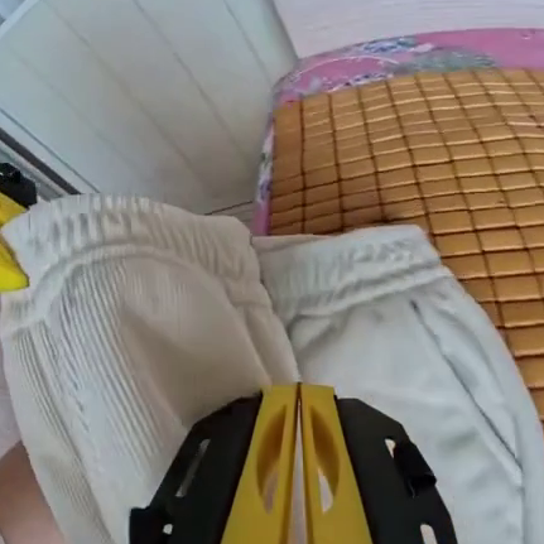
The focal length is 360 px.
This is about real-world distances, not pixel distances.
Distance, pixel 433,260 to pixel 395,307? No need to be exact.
4cm

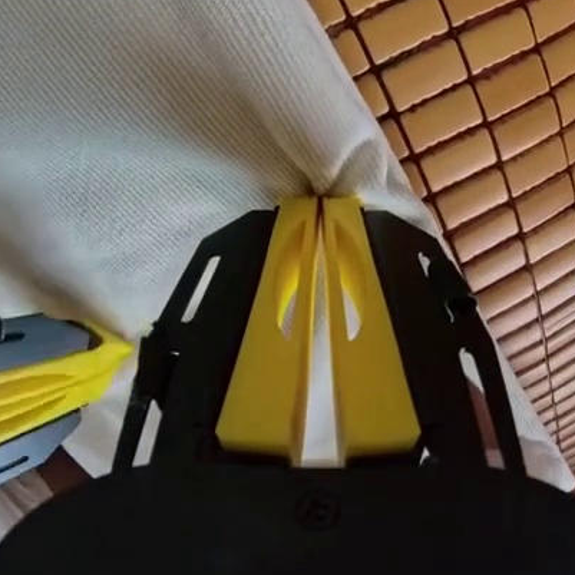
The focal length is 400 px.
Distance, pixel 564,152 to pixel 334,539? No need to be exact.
20cm

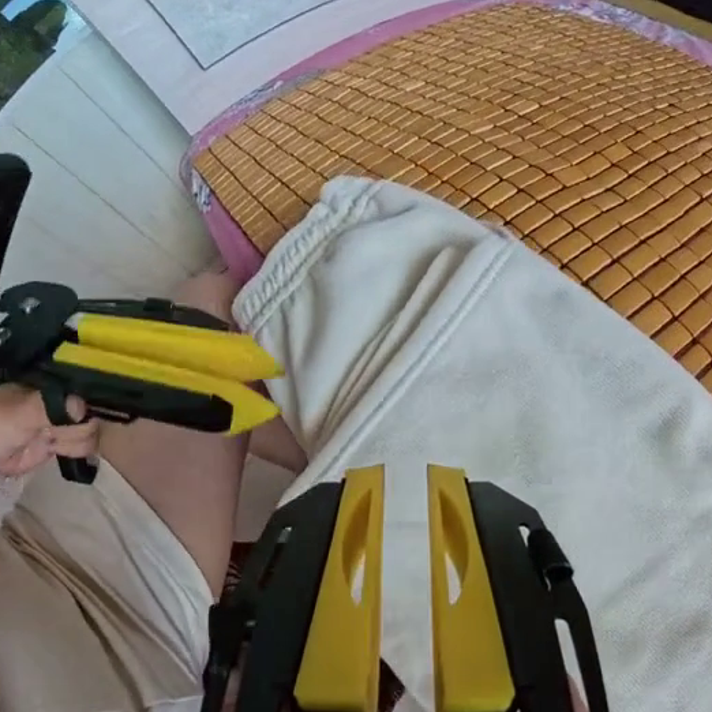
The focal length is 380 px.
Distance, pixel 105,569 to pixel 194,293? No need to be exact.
27cm

